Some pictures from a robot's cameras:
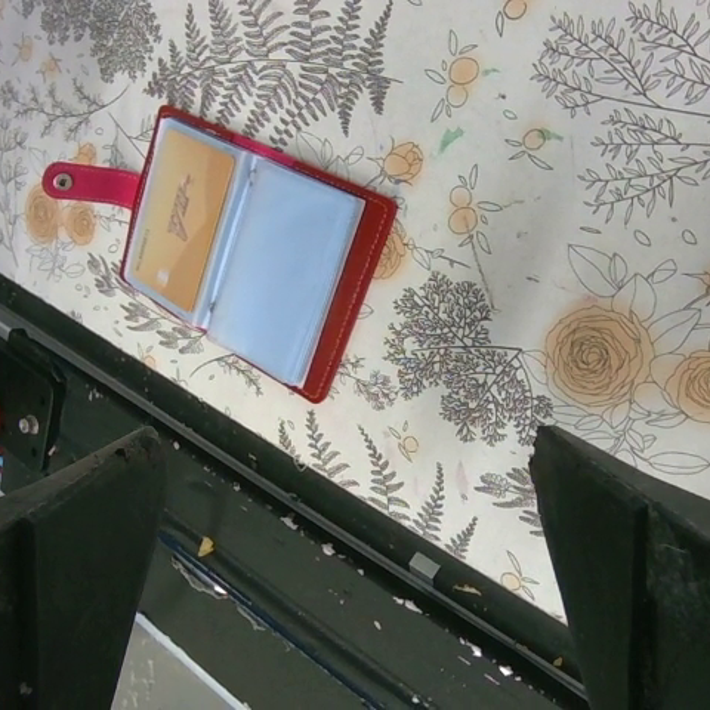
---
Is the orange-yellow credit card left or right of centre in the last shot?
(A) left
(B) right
(A)
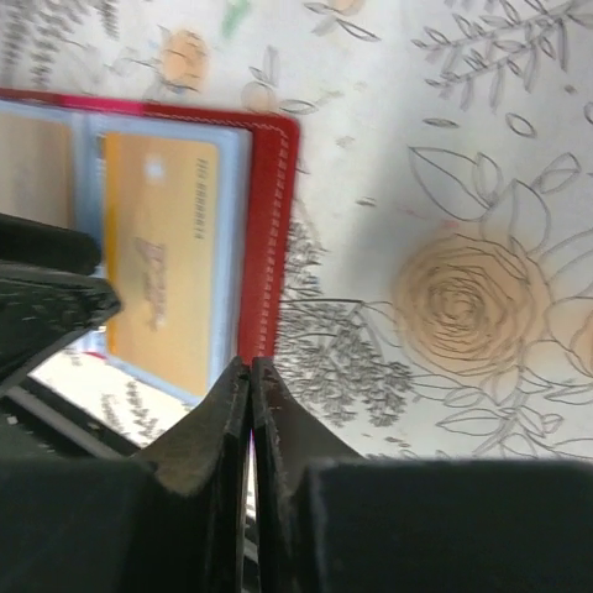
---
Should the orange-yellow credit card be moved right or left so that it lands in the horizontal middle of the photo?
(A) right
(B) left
(A)
